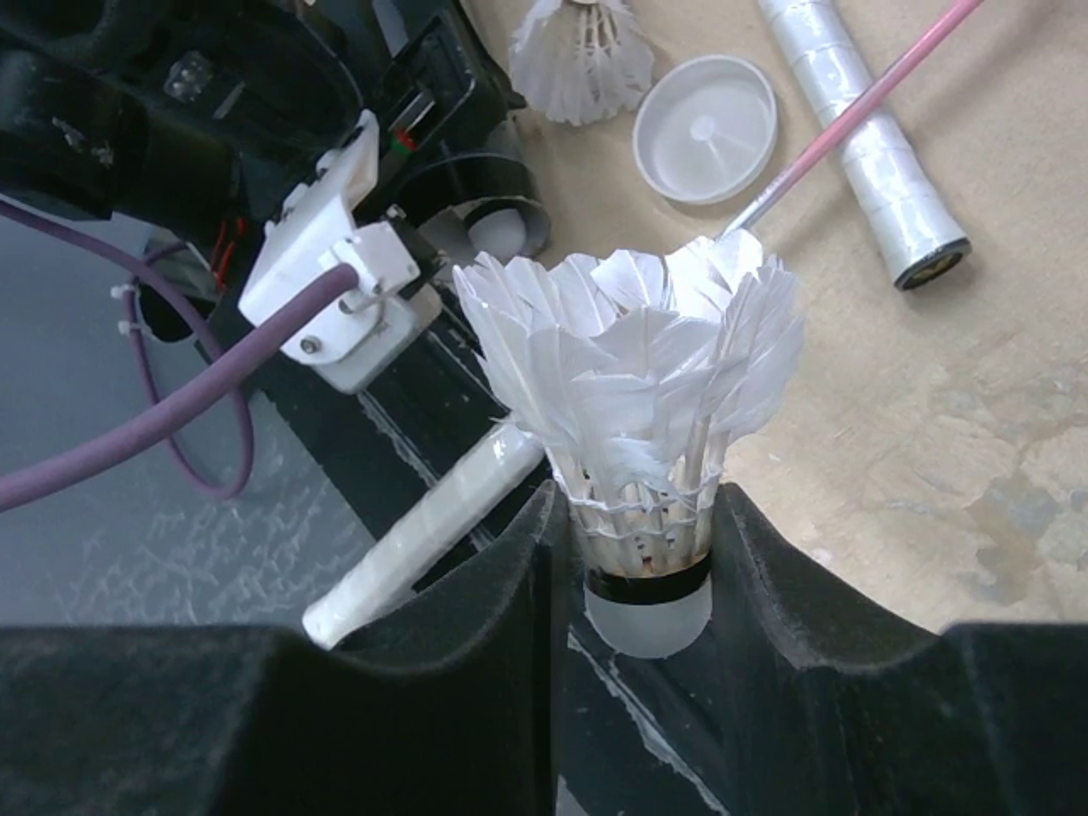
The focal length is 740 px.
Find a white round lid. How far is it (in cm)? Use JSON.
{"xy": [704, 131], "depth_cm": 32.4}
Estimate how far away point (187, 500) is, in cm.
44.9
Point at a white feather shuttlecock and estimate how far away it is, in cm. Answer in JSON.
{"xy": [580, 63], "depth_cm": 33.1}
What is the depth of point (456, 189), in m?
0.296
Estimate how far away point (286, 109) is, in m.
0.239
